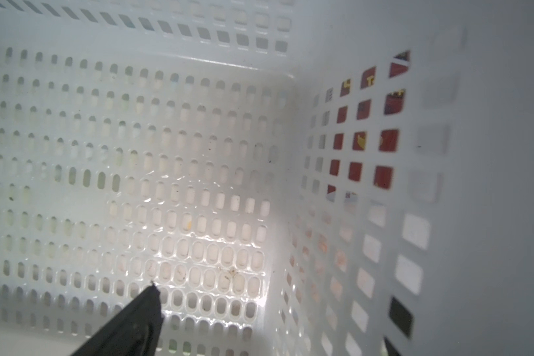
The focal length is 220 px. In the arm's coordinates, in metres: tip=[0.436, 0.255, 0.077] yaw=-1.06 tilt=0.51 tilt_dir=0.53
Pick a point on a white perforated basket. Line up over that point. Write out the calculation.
White perforated basket: pixel (284, 138)
Going straight down, the gripper lands at: (265, 247)
Error right in the picture ~ 0.012 m
Error up in the picture ~ 0.070 m
Picture right, in the arm's axes = (cos(yaw), sin(yaw)) = (cos(-1.06), sin(-1.06)) = (0.489, -0.872)
Picture up, in the arm's axes = (-sin(yaw), cos(yaw)) = (0.872, 0.489)
Move = error right * picture right + error up * picture up = 0.012 * (0.489, -0.872) + 0.070 * (0.872, 0.489) = (0.067, 0.024) m
Target = tip + move = (0.436, 0.255) + (0.067, 0.024) = (0.503, 0.279) m
Distance to move = sqrt(0.067**2 + 0.024**2) = 0.071 m
Lined up to begin with (within 0.02 m)? 0.071 >= 0.02, so no
